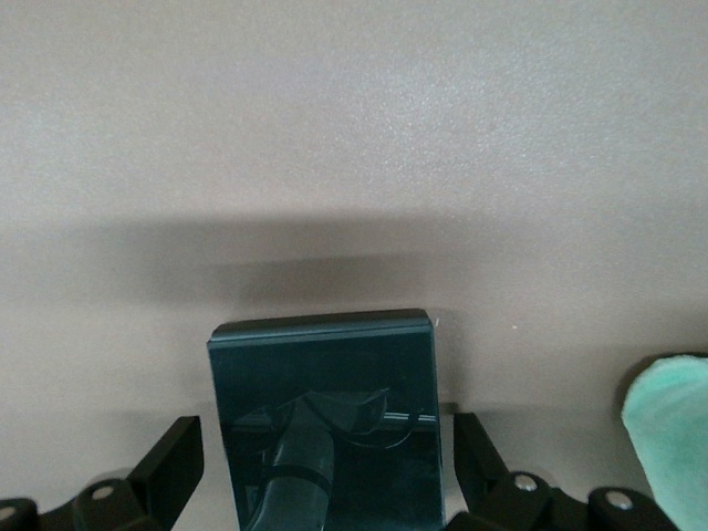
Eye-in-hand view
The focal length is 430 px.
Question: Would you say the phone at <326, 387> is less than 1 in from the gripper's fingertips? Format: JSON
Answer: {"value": false}

